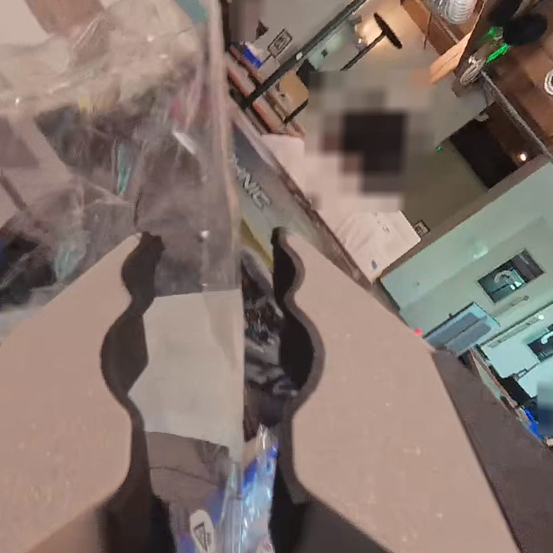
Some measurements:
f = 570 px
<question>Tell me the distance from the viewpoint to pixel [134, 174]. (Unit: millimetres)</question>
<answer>Depth: 146 millimetres.</answer>
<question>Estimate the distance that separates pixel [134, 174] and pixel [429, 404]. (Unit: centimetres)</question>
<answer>Roughly 9.6 centimetres in a straight line.</answer>
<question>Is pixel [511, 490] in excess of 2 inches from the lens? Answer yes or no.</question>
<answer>yes</answer>
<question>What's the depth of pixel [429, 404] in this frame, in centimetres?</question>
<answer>Estimated at 8.7 centimetres.</answer>
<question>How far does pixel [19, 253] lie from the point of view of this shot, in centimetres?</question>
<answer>Close to 14.9 centimetres.</answer>
